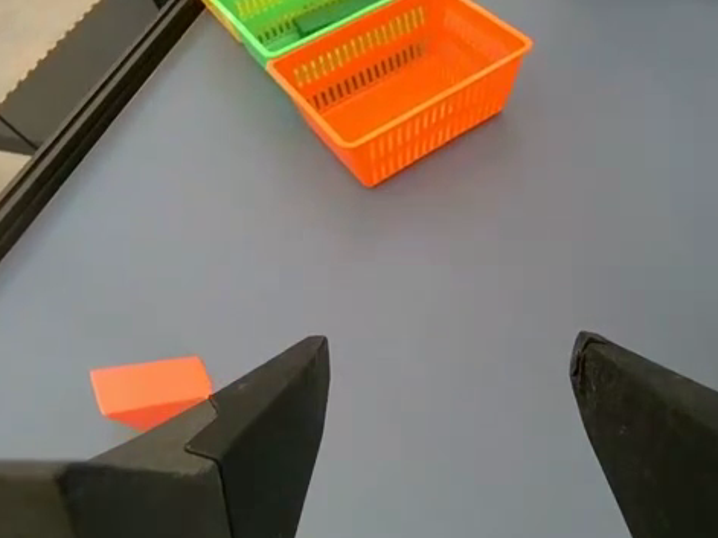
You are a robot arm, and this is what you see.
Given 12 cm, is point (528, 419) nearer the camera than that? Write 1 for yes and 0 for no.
0
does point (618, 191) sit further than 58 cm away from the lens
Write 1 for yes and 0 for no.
0
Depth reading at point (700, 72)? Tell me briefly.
35.4 cm or so.
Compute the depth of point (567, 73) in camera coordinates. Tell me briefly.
About 37.6 cm.
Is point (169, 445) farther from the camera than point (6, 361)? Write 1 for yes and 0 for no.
0
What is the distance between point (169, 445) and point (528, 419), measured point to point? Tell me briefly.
About 22.3 cm.
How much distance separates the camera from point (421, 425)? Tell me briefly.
25.7 cm or so.
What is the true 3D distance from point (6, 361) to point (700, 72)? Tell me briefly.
Just about 52.4 cm.
